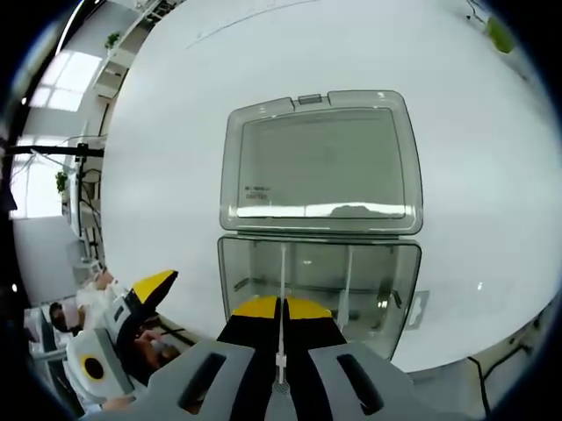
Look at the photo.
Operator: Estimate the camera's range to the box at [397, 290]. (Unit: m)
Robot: 0.134
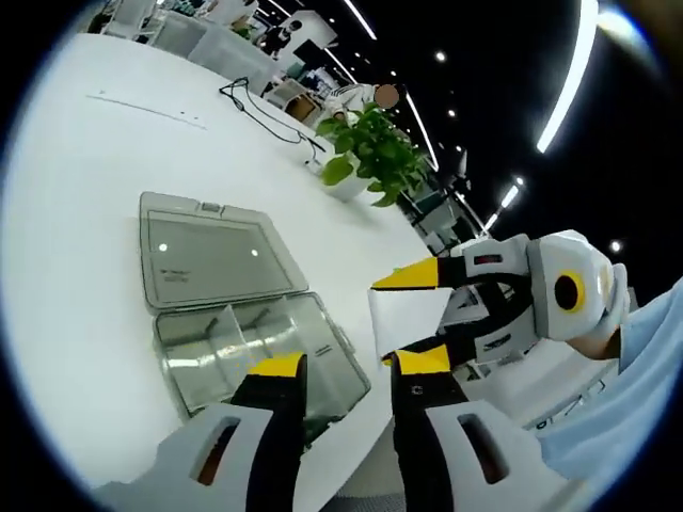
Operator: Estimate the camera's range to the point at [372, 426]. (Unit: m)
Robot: 0.212
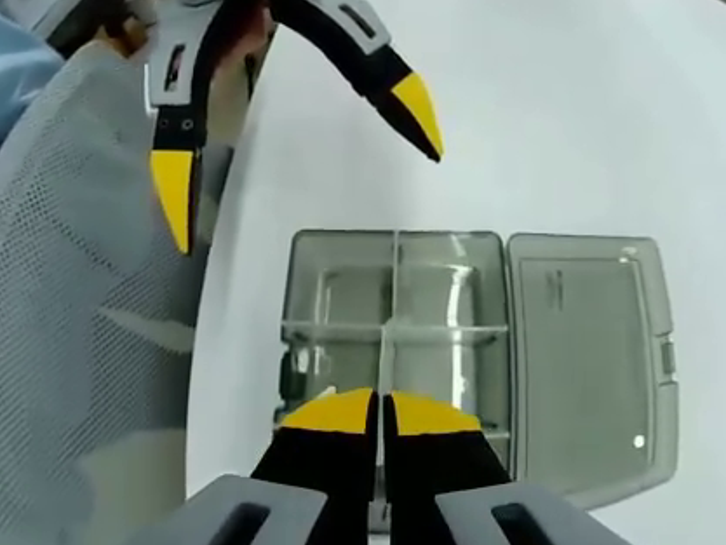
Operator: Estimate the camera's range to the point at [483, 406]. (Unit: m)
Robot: 0.198
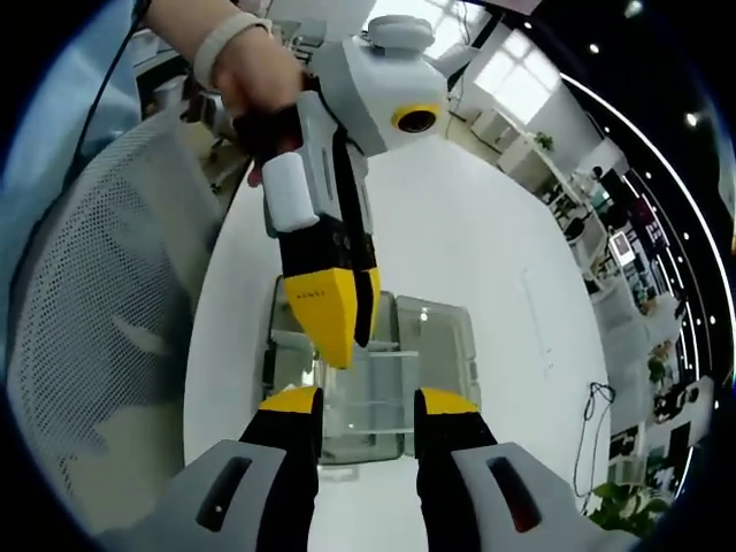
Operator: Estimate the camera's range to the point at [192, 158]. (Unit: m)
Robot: 0.175
